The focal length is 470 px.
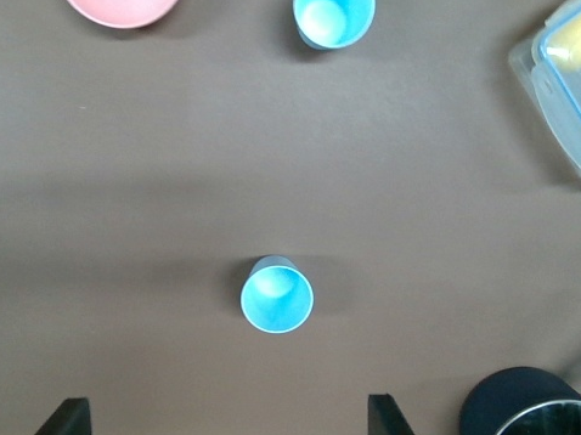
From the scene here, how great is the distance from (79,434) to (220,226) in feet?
1.43

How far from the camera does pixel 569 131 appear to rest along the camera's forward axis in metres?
0.53

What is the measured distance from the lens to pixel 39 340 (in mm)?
581

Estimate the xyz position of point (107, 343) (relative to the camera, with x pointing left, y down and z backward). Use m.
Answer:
(0.236, 0.162, -0.588)

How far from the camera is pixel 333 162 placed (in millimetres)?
561

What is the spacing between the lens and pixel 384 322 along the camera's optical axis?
0.60 meters

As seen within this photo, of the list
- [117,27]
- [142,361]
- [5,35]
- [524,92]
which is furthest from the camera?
[142,361]

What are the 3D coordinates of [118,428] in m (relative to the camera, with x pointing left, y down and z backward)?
(0.232, 0.285, -0.612)

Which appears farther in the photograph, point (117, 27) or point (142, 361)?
point (142, 361)

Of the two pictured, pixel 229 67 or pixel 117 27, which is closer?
pixel 117 27

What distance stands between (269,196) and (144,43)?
22.4cm

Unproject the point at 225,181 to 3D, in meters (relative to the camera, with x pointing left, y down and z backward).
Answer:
(0.078, -0.042, -0.558)

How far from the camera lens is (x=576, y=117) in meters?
0.51

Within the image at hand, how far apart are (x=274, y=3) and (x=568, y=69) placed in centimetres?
31.5

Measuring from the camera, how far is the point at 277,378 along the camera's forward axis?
61.2cm

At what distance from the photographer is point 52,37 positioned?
0.51m

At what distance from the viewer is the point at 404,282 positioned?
59.6 centimetres

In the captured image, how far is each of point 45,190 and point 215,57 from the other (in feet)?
0.84

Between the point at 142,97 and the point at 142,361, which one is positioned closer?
the point at 142,97

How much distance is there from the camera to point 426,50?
0.54 m

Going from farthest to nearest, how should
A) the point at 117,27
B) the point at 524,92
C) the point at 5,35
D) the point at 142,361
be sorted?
the point at 142,361, the point at 524,92, the point at 5,35, the point at 117,27

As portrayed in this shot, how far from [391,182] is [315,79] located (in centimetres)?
15.1

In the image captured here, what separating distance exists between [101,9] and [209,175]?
211 millimetres
